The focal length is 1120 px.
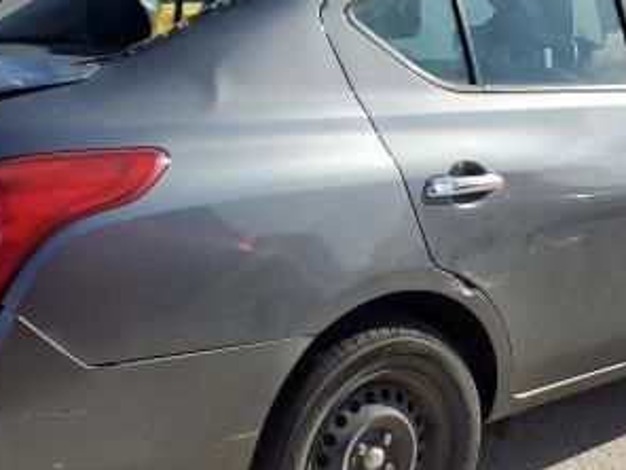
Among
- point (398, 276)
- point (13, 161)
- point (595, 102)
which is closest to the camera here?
point (13, 161)

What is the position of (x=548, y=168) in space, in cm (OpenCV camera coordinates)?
(62, -18, 294)

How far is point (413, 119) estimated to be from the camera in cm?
273

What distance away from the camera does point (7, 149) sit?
223 cm

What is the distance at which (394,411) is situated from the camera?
2.78 m

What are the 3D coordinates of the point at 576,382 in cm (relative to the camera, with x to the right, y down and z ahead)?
(76, 42, 322)

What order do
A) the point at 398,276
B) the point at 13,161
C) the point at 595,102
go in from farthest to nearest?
1. the point at 595,102
2. the point at 398,276
3. the point at 13,161

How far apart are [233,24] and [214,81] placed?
0.58 feet

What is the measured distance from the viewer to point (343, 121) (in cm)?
262

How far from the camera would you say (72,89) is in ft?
7.75

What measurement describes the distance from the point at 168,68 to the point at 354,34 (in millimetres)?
507

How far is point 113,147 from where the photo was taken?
2303 mm

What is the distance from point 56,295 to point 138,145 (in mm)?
359

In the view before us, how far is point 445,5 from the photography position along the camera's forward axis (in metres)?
2.93

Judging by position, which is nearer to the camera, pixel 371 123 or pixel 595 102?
pixel 371 123

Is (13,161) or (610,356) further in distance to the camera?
(610,356)

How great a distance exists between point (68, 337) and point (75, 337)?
12mm

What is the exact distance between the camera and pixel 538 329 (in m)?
3.00

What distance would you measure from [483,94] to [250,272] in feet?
2.96

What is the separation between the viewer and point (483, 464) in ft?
11.6

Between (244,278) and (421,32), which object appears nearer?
(244,278)

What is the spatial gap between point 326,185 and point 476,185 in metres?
0.45

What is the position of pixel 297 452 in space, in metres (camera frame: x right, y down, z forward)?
(-0.04, 0.49, 2.56)
